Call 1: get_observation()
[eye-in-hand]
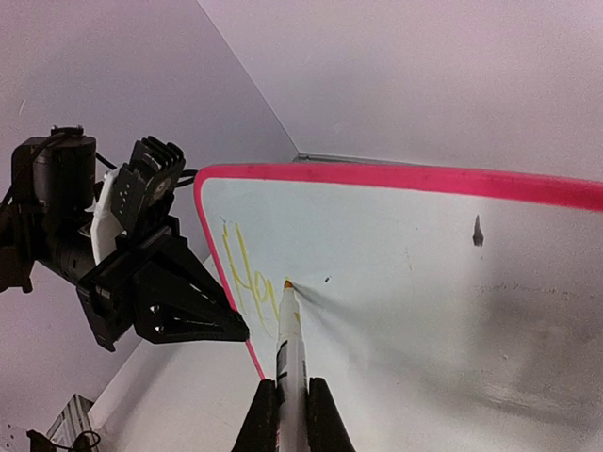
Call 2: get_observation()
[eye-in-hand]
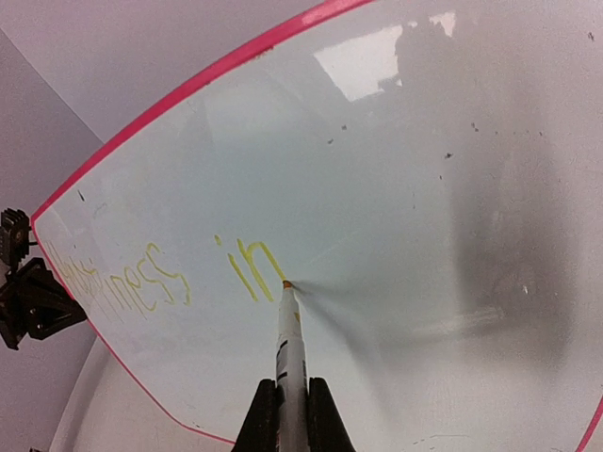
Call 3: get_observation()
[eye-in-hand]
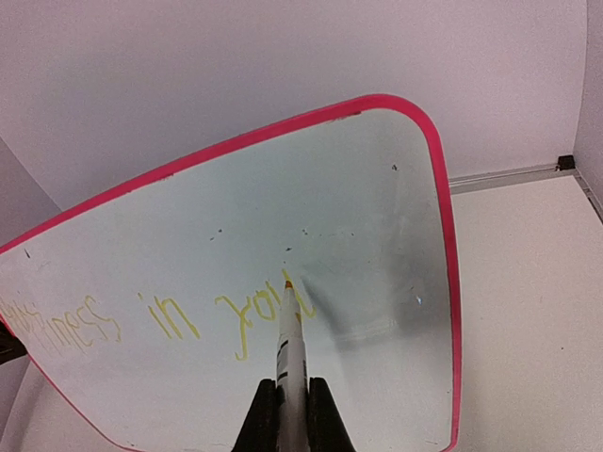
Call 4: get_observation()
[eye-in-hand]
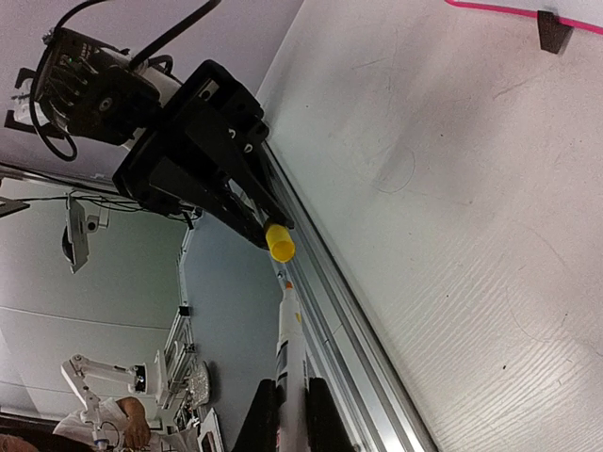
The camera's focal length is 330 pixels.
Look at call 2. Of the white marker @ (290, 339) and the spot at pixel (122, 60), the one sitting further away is the spot at pixel (122, 60).
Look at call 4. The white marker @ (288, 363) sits 9.8 centimeters from the camera.
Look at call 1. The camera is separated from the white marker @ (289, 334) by 11.4 centimeters.
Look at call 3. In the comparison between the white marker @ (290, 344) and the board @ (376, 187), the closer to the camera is the white marker.
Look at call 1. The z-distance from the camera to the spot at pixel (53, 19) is 36.5 centimeters.
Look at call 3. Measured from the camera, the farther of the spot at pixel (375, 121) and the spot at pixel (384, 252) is the spot at pixel (384, 252).
